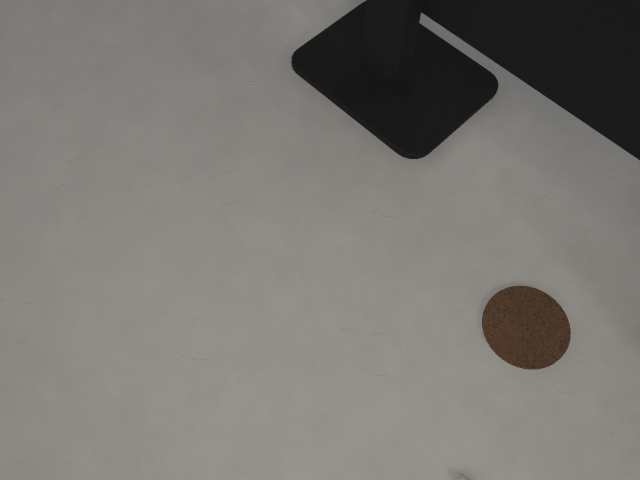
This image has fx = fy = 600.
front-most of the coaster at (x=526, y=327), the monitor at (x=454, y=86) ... the coaster
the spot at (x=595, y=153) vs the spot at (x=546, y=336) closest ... the spot at (x=546, y=336)
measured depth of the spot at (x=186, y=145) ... 69.8cm
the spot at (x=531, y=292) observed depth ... 61.0cm
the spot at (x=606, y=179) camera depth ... 67.7cm
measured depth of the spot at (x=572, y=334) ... 59.3cm
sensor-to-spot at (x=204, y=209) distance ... 65.9cm
